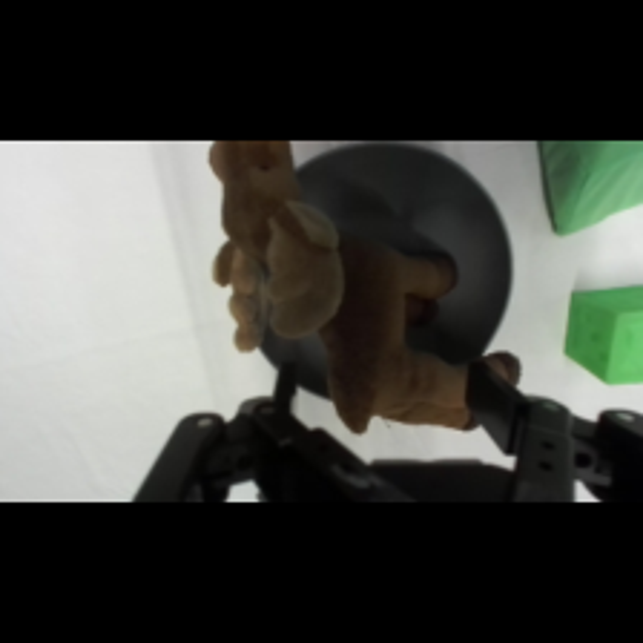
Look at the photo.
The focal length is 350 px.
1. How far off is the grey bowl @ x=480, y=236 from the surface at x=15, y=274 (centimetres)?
37.4 centimetres
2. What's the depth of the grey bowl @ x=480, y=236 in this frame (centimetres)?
22.0 centimetres
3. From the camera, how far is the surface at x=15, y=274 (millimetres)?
299 millimetres
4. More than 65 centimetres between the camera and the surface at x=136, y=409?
no
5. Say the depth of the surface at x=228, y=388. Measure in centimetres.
32.7 centimetres
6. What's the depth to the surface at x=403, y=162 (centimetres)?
20.9 centimetres
